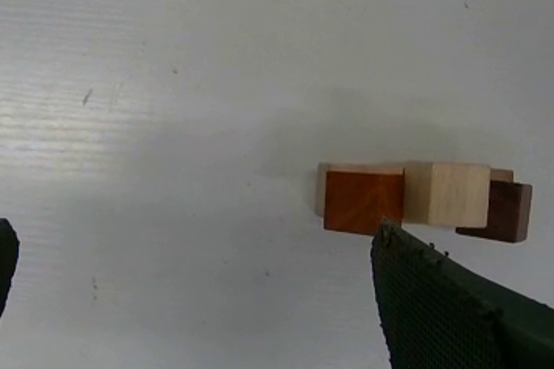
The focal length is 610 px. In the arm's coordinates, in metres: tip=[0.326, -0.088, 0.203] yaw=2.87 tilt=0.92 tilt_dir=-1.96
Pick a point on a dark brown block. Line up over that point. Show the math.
Dark brown block: pixel (511, 198)
Where the gripper would land: (151, 200)
Gap right in the image ≈ 0.173 m
Gap up in the image ≈ 0.005 m
Image right, in the arm's axes = (cos(yaw), sin(yaw)) = (cos(2.87), sin(2.87)) = (-0.963, 0.268)
Image up, in the arm's axes = (-sin(yaw), cos(yaw)) = (-0.268, -0.963)
Move = gap right × image right + gap up × image up = 0.173 × (-0.963, 0.268) + 0.005 × (-0.268, -0.963) = (-0.168, 0.042) m
Goal = tip + move = (0.326, -0.088) + (-0.168, 0.042) = (0.158, -0.046) m
Length of the move = √((-0.168)² + 0.042²) = 0.173 m
Lined up before the move (within 0.02 m)? 0.173 ≥ 0.02, so no
